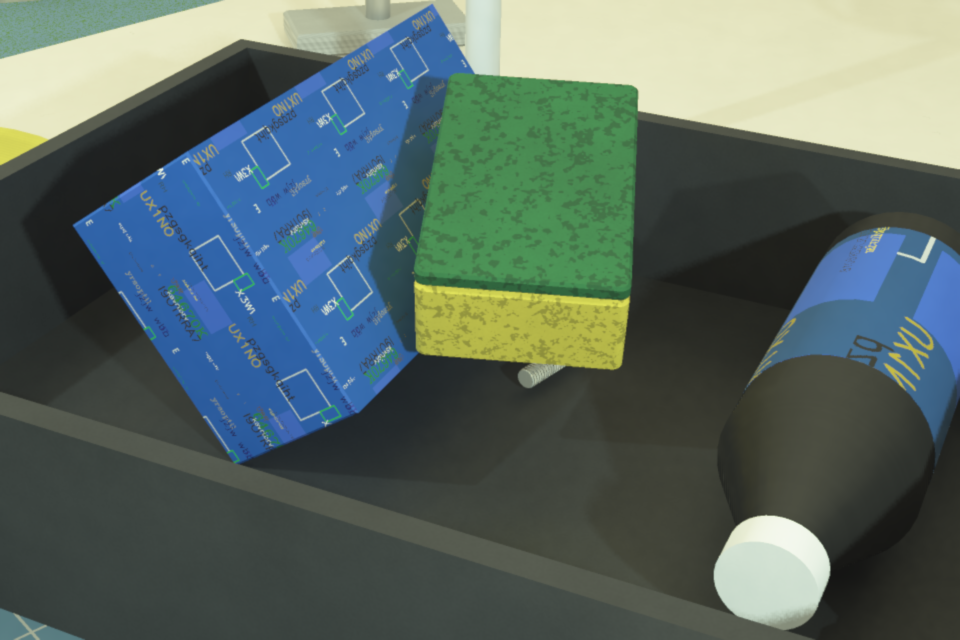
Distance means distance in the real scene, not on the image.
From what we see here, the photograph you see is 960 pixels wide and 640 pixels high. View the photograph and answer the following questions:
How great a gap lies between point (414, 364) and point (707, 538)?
0.147m

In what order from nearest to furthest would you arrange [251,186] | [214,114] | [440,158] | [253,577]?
[253,577] → [251,186] → [440,158] → [214,114]

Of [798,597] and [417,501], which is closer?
[798,597]

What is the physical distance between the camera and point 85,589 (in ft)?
1.416

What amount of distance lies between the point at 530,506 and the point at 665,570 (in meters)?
0.053

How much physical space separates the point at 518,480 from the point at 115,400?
15.7 cm

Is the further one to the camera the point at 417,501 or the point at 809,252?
the point at 809,252

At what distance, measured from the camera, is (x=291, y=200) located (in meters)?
0.492

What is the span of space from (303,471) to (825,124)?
0.422 m

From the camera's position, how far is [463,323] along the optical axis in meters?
0.485

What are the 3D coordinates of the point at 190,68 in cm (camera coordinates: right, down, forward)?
(-12.8, -11.2, 65.6)

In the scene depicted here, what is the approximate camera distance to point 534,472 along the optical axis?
51.6 centimetres

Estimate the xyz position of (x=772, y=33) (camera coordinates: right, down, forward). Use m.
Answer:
(0.187, -0.184, 0.947)

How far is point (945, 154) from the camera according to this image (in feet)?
2.557

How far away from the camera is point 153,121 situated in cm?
62.8

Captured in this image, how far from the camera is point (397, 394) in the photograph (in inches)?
22.00

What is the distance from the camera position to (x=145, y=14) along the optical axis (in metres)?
3.048
